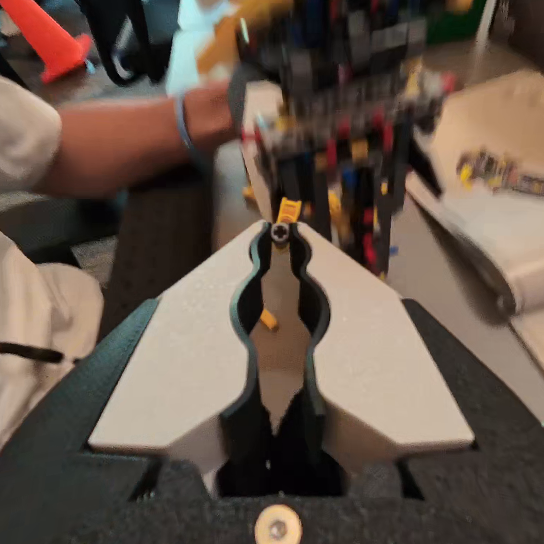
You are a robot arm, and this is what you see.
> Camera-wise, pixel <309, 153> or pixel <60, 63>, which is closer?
Pixel <309, 153>, it seems.
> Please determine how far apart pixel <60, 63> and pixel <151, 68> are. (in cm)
It comes to 143.6 centimetres.
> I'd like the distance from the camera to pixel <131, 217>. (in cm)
That's 41.4 centimetres.
